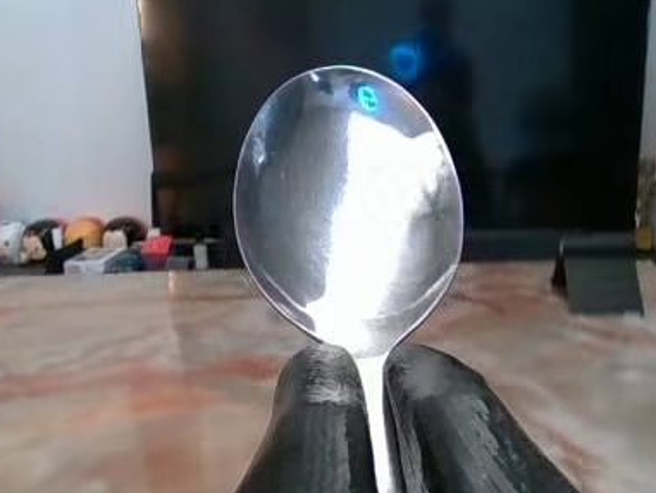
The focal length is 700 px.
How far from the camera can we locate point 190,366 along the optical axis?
565 mm

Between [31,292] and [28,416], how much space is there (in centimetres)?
41.9

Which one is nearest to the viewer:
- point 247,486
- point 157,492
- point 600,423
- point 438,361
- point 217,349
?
point 247,486

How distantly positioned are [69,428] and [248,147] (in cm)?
40.0

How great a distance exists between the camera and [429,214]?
125mm

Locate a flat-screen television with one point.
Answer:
(531, 80)

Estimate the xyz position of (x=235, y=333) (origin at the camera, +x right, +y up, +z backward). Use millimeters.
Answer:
(-87, -81, -647)

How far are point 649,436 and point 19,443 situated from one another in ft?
1.294

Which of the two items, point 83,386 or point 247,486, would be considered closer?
point 247,486

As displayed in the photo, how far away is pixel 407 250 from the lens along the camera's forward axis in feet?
0.402

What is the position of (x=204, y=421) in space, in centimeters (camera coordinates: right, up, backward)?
(-8.4, -11.7, -46.0)

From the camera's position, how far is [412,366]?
0.306 ft

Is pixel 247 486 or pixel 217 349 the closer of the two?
pixel 247 486

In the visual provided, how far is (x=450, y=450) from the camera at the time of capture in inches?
2.84

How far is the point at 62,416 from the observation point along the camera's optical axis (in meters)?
0.482

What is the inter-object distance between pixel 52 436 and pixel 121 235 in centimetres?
132.9

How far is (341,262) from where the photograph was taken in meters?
0.121

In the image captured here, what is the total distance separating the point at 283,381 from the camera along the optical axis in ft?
0.302
